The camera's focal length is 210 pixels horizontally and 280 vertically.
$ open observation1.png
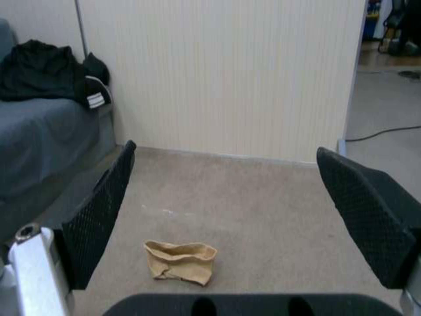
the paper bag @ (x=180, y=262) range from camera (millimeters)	593
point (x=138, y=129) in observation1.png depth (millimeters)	1222
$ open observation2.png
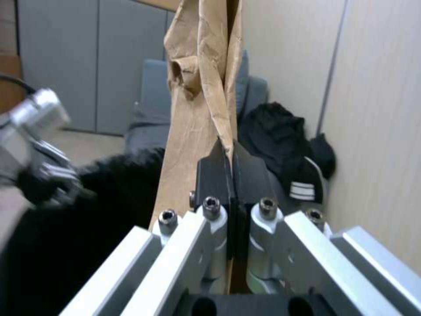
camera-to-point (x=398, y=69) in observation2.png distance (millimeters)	642
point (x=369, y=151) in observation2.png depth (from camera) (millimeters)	708
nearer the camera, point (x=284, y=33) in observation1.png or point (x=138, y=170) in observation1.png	point (x=284, y=33) in observation1.png
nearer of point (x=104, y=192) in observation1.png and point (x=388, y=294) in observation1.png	point (x=104, y=192) in observation1.png
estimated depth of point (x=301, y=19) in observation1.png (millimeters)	895
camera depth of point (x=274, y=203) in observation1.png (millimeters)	843
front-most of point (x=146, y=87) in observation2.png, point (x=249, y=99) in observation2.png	point (x=249, y=99) in observation2.png
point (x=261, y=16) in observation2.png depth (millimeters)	1413
